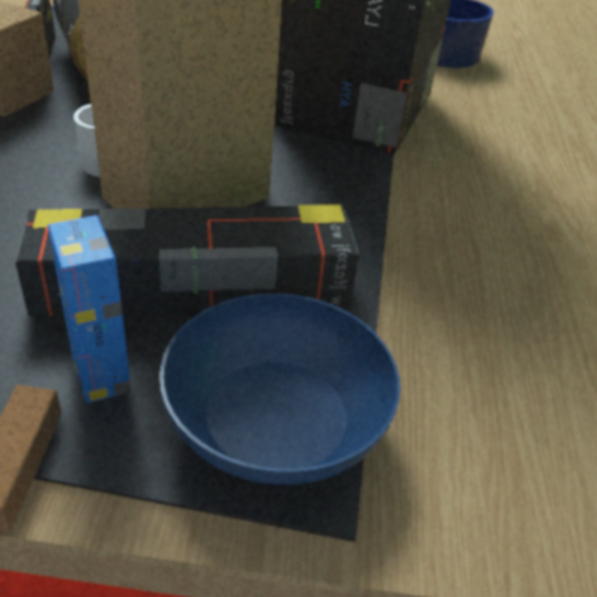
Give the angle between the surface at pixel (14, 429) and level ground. Roughly 0 deg
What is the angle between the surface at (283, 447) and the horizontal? Roughly 0 deg
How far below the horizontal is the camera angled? Roughly 41 deg
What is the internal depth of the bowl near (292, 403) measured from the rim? Roughly 2.9 centimeters
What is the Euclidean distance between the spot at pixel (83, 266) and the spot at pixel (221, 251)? Roughly 9.9 centimeters
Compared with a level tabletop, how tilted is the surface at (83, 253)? Roughly 0 deg
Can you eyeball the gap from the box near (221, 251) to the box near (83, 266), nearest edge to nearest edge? Roughly 2.5 centimeters
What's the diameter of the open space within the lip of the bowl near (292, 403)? Roughly 10.4 centimeters
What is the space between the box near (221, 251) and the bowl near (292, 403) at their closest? Roughly 2.3 centimeters
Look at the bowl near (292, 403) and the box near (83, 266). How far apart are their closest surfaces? Roughly 1.9 centimeters
